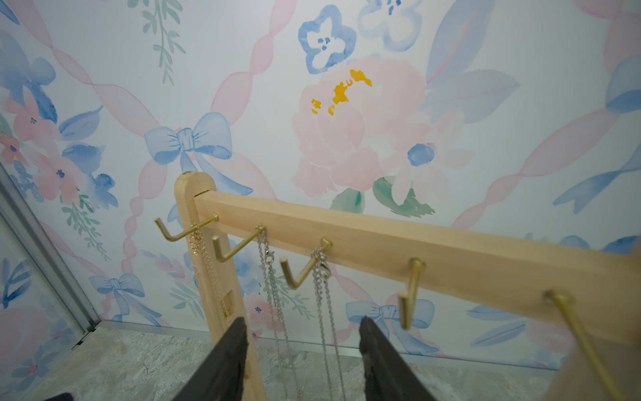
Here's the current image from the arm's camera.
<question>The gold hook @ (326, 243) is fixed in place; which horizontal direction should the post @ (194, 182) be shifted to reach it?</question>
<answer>Right.</answer>
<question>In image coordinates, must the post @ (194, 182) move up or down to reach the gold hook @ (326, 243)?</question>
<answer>Down.</answer>
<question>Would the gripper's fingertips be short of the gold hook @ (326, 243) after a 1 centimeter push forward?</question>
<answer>Yes.</answer>
